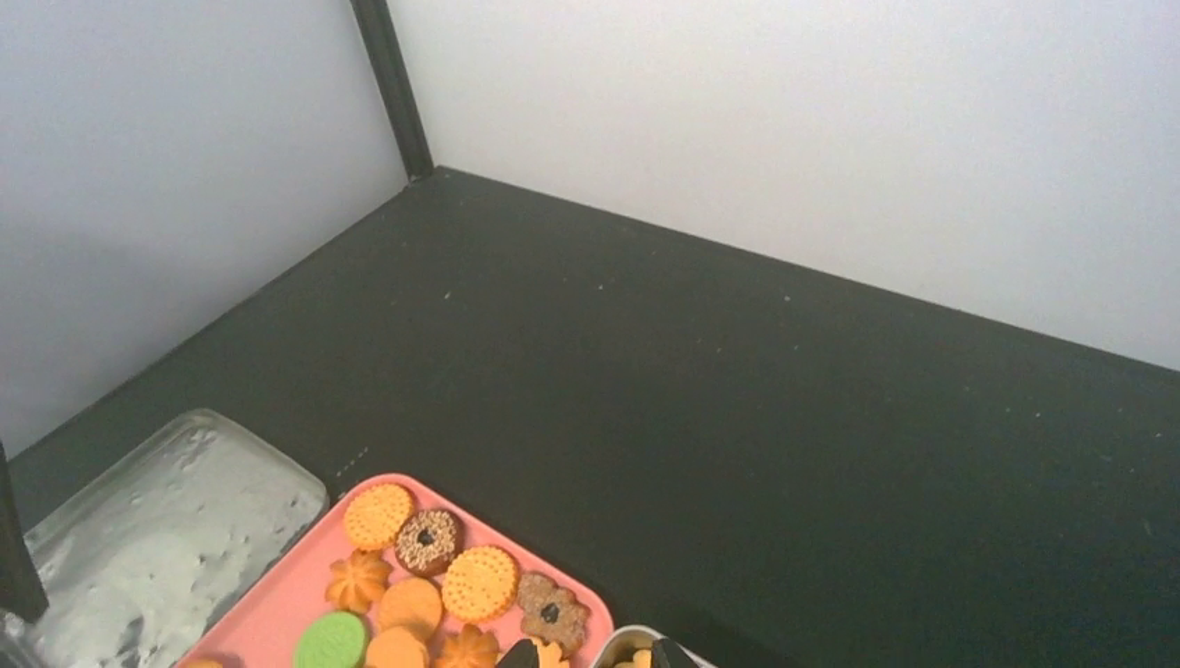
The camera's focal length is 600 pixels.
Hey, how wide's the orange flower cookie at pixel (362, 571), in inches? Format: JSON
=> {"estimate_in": 1.4}
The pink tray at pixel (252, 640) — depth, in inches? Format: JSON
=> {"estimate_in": 14.4}
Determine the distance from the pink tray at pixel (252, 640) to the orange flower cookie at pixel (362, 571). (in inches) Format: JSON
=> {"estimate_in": 2.9}
